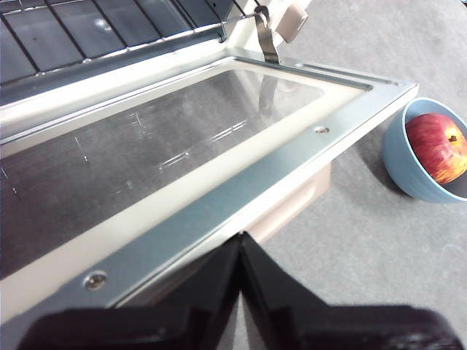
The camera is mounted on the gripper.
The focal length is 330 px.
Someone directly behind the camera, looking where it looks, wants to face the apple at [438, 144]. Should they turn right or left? Right
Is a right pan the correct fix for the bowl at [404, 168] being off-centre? Yes
